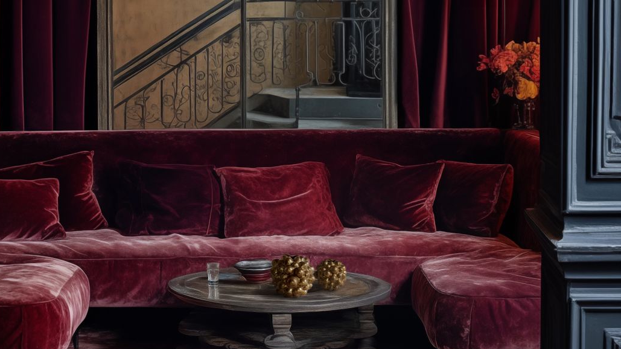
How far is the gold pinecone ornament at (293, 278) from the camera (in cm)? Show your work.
Opposite edges: (271, 276), (315, 276)
Physical size ≈ 16.4 cm
Size in the image = 315 - 271 = 44 px
Focal length ≈ 970 px
Depth = focal length * physical size / size in the image = 970 * 16.4 / 44 = 361.5 cm
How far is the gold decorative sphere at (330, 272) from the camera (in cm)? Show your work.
Opposite edges: (314, 274), (347, 274)
Physical size ≈ 12.5 cm
Size in the image = 347 - 314 = 33 px
Depth = focal length * physical size / size in the image = 970 * 12.5 / 33 = 367.4 cm
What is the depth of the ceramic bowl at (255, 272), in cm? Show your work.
Opposite edges: (233, 267), (272, 265)
Physical size ≈ 15.4 cm
Size in the image = sqrt((272 - 233)^2 + (267 - 265)^2) = 39 px
Depth = focal length * physical size / size in the image = 970 * 15.4 / 39 = 383.0 cm
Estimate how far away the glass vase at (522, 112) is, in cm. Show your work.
Opposite edges: (524, 99), (524, 129)
Physical size ≈ 15.2 cm
Size in the image = 129 - 99 = 30 px
Depth = focal length * physical size / size in the image = 970 * 15.2 / 30 = 491.5 cm
